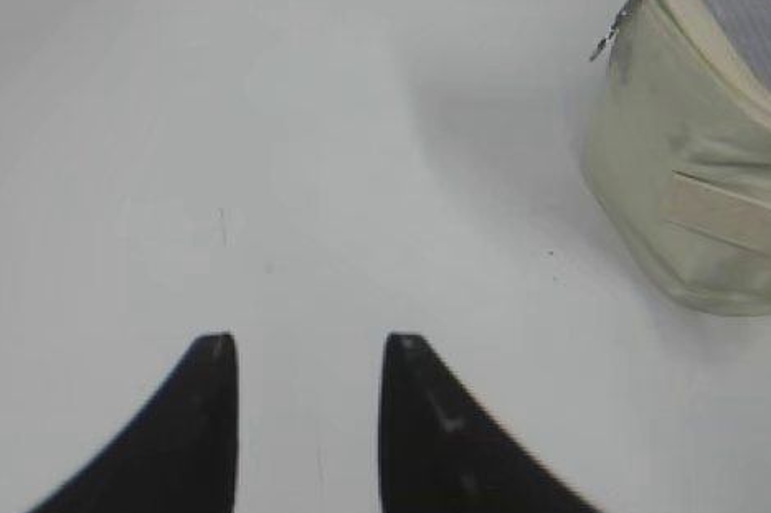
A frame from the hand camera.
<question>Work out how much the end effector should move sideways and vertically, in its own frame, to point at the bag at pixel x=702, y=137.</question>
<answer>Right: 7.4 inches and down: 1.9 inches</answer>
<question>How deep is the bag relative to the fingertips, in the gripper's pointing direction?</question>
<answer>About 10.4 inches</answer>
